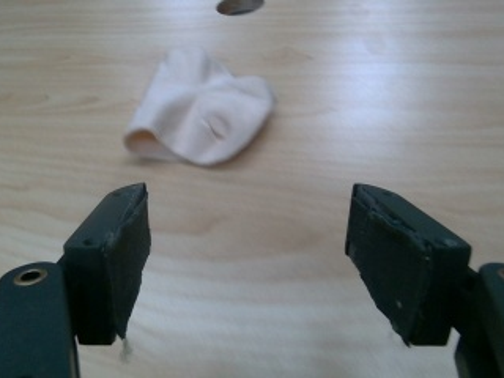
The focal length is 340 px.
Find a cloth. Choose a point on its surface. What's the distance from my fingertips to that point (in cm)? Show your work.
Where the fingertips would meet: pixel (248, 208), depth ≈ 11.2 cm
Cloth: pixel (203, 109), depth ≈ 21.8 cm
Forward = object depth - fingertip depth = 21.8 - 11.2 = 10.6 cm
Right of the fingertips ≈ -2.0 cm
Down from the fingertips ≈ -5.7 cm
Total distance = sqrt(forward^2 + right^2 + down^2) = sqrt(10.6^2 + (-2.0)^2 + (-5.7)^2) = 12.2 cm
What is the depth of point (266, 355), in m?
0.14
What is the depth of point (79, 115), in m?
0.27
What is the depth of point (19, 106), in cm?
29.2
